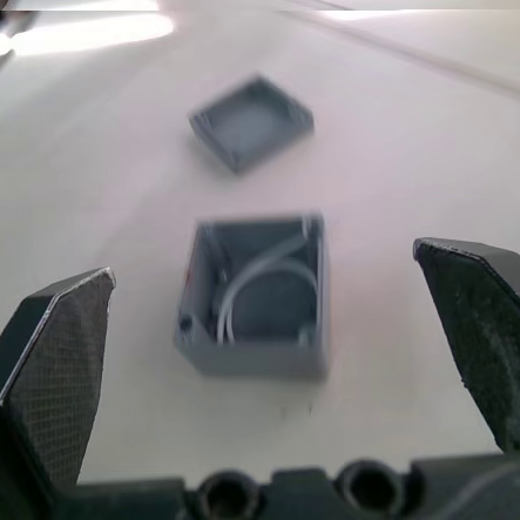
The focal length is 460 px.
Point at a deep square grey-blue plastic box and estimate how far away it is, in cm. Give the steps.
Position in the image: (267, 115)
Endpoints: (211, 148), (292, 99)
Span in pixels = sqrt((292 - 211)^2 + (148 - 99)^2) = 95 px
Real span: about 7.9 cm
Depth = focal length * real span / span in pixels = 460 * 7.9 / 95 = 38.3 cm
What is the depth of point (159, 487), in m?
0.055
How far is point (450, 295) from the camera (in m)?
0.091
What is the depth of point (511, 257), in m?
0.079
